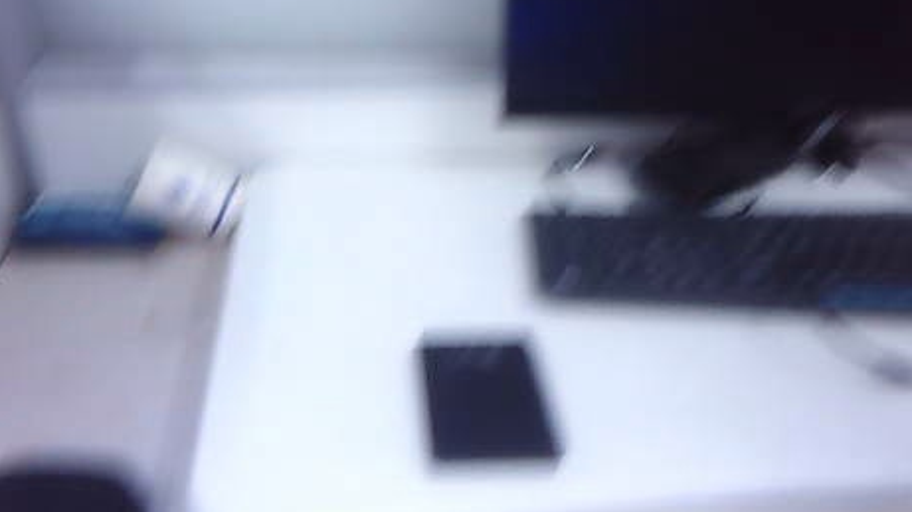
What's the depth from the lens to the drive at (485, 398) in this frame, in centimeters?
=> 57.6 centimetres from the camera.
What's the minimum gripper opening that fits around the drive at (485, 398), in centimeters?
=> roughly 7.9 centimetres
